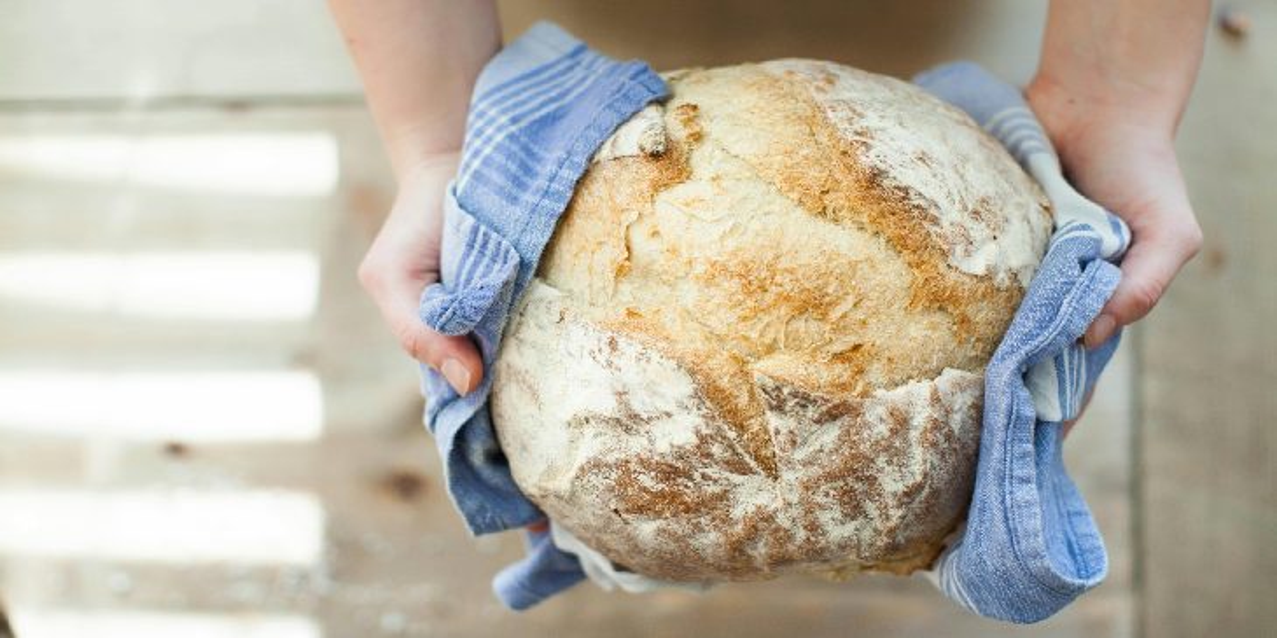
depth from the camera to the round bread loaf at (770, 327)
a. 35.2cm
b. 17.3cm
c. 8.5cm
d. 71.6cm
d
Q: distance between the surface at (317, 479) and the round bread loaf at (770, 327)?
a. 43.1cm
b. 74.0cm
a
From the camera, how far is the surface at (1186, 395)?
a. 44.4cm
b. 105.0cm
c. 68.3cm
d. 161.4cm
b
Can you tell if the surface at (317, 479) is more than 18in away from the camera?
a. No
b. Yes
b
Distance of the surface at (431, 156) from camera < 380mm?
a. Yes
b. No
b
